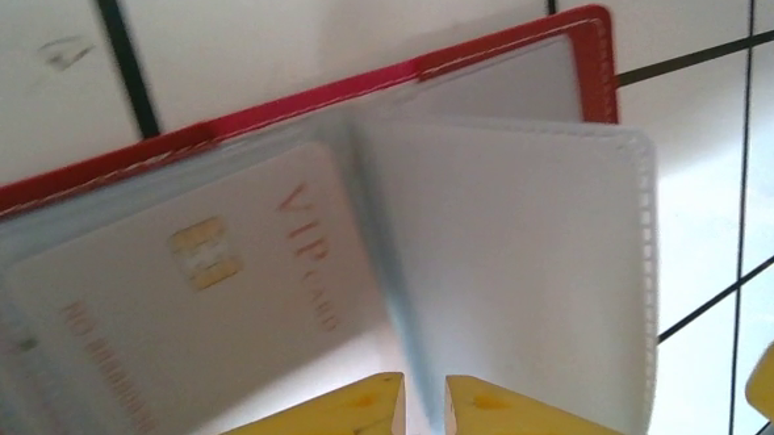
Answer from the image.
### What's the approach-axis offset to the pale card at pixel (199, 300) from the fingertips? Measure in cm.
0.8 centimetres.

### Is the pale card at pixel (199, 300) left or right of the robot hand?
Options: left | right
left

